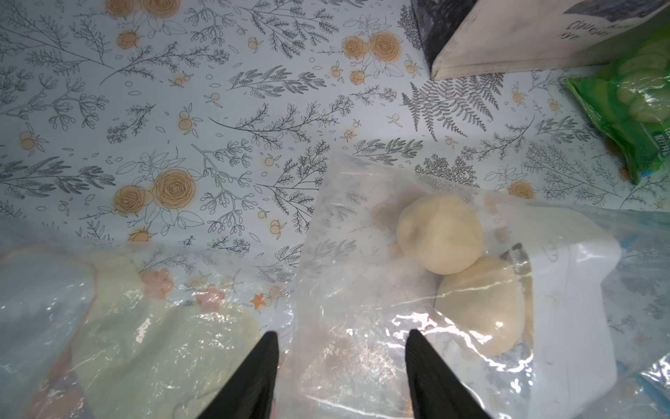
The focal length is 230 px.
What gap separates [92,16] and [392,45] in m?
0.33

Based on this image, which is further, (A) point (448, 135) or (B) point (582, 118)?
(B) point (582, 118)

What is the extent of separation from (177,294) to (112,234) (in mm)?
83

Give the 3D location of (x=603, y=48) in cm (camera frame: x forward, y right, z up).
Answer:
(32.1, 36.2, 20.5)

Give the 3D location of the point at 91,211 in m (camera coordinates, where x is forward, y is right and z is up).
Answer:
(0.226, -0.238, -0.003)

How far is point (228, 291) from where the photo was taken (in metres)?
0.23

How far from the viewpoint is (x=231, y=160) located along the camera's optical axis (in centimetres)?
25.3

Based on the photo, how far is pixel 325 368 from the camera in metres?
0.24

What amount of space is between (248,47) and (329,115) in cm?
11.9

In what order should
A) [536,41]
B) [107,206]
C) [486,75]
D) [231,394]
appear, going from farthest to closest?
1. [486,75]
2. [536,41]
3. [107,206]
4. [231,394]

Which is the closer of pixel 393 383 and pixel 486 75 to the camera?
pixel 393 383

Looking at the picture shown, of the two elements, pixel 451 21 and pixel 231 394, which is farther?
pixel 451 21

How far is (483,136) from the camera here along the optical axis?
30.5 centimetres

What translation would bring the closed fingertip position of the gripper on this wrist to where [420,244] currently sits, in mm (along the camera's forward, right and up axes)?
(116, 73, 20)

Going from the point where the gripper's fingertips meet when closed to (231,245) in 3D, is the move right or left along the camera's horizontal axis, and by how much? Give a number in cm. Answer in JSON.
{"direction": "left", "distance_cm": 11.0}

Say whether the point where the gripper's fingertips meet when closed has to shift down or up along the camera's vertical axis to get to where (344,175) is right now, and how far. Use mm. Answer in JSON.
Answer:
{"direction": "up", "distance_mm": 85}

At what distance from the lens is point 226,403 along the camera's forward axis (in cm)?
6.2

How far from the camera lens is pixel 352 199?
0.877 feet

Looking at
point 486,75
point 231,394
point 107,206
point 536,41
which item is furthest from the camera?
point 486,75

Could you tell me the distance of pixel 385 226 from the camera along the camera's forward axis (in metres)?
0.27

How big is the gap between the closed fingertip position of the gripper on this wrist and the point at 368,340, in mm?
175

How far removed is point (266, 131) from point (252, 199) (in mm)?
73

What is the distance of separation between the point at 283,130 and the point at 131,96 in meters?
0.16

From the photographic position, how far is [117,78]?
0.808 feet

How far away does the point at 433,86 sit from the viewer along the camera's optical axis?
303 millimetres

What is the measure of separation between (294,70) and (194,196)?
0.571 feet

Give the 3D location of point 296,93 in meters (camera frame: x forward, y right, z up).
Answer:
(0.274, -0.049, 0.125)
